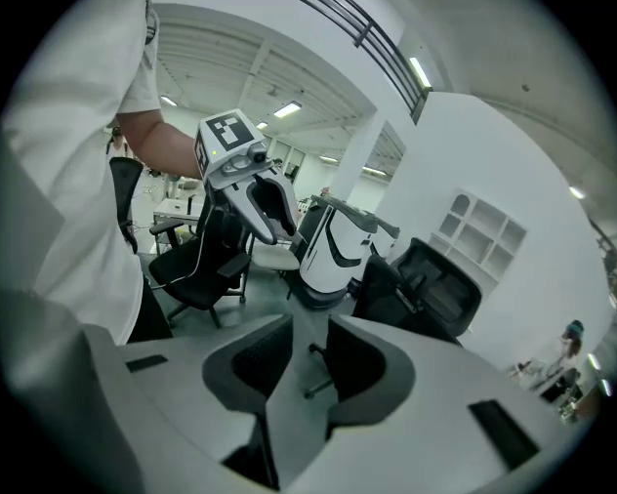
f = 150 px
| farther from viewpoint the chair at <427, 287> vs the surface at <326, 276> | the surface at <326, 276> |
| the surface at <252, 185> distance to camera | 0.20 m |
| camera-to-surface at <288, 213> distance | 0.22 m |
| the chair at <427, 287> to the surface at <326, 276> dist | 1.07 m |
